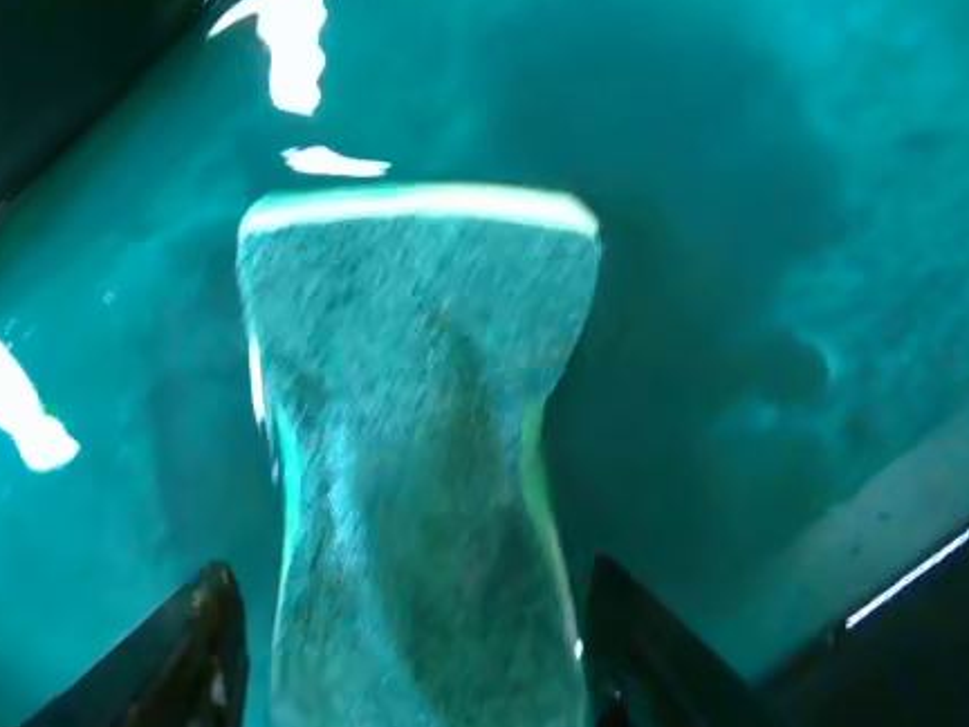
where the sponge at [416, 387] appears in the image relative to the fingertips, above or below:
above
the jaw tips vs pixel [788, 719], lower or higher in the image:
higher
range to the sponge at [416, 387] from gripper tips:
33mm
